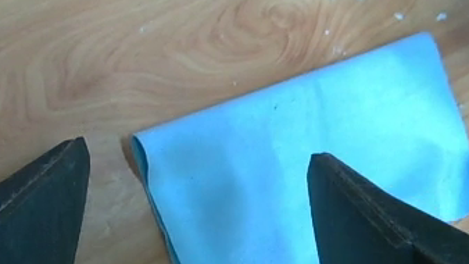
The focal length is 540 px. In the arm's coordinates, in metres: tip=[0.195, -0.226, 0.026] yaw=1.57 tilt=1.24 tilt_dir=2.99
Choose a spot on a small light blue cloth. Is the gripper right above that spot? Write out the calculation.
Small light blue cloth: at (225, 167)
Spot straight below the gripper: (171, 171)
Gap right in the image ≈ 0.019 m
Gap up in the image ≈ 0.003 m
Image right, in the arm's axes = (cos(yaw), sin(yaw)) = (cos(1.57), sin(1.57)) = (0.001, 1.000)
Image up, in the arm's axes = (-sin(yaw), cos(yaw)) = (-1.000, 0.001)
Move = gap right × image right + gap up × image up = 0.019 × (0.001, 1.000) + 0.003 × (-1.000, 0.001) = (-0.003, 0.019) m
Target = tip + move = (0.195, -0.226) + (-0.003, 0.019) = (0.192, -0.207) m
Length of the move = √((-0.003)² + 0.019²) = 0.019 m
Lined up (within 0.02 m)? 0.019 < 0.02, so yes
